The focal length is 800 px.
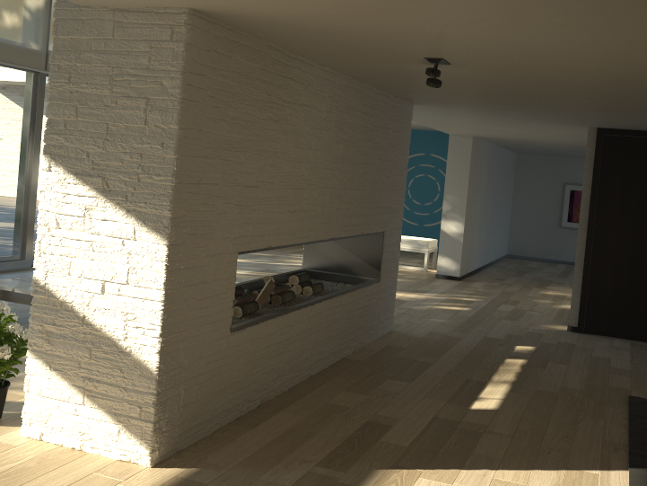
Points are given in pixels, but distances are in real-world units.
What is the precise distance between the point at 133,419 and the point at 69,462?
313 millimetres

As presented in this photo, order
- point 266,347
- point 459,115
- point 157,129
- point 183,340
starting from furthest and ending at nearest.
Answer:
1. point 459,115
2. point 266,347
3. point 183,340
4. point 157,129

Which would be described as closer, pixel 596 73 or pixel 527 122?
pixel 596 73

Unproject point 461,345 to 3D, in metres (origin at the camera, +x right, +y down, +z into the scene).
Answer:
(1.13, 0.83, 6.56)

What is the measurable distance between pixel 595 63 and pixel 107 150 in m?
2.31

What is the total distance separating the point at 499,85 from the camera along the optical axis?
494 cm

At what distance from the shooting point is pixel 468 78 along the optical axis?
473 cm

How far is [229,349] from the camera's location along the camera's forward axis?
4032 mm

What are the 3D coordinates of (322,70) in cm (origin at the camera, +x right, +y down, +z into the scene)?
(-1, -104, 474)

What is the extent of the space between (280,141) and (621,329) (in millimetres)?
4609

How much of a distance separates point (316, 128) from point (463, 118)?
3.33 metres

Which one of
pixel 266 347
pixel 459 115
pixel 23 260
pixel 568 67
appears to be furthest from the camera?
pixel 23 260

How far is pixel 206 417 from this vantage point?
3.88 meters

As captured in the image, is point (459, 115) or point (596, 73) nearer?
point (596, 73)

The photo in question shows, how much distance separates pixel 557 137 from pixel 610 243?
2.29 meters

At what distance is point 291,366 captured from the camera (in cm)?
482

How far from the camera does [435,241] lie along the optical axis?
11.8 meters

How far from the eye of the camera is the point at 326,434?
409cm

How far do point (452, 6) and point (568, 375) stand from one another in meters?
3.75

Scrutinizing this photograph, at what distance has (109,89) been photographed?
3432 mm

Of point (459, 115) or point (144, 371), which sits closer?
point (144, 371)

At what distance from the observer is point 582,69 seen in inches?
157

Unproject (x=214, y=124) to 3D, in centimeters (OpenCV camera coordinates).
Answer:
(-49, -54, 360)
